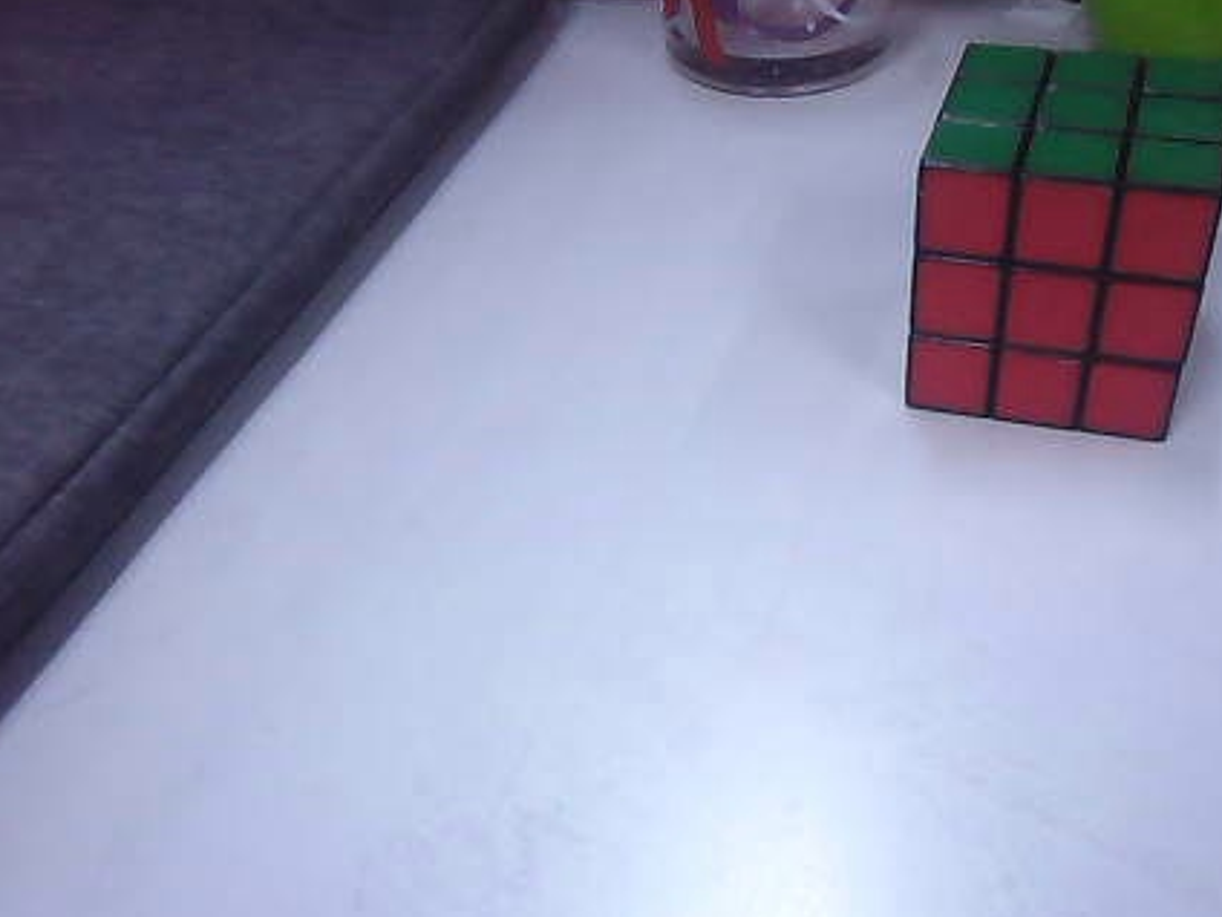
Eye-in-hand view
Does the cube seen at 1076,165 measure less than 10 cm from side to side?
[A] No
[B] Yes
[B] Yes
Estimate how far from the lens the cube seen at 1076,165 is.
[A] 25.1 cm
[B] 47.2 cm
[A] 25.1 cm
